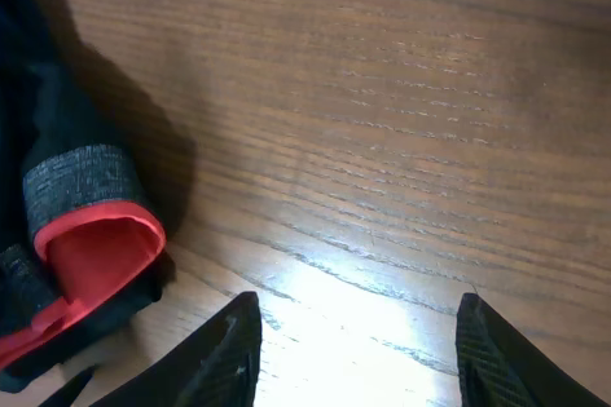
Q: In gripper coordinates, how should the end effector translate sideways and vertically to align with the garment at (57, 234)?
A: 15.4 centimetres to the left, then 4.5 centimetres down.
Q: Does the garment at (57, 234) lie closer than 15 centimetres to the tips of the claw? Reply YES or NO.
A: NO.
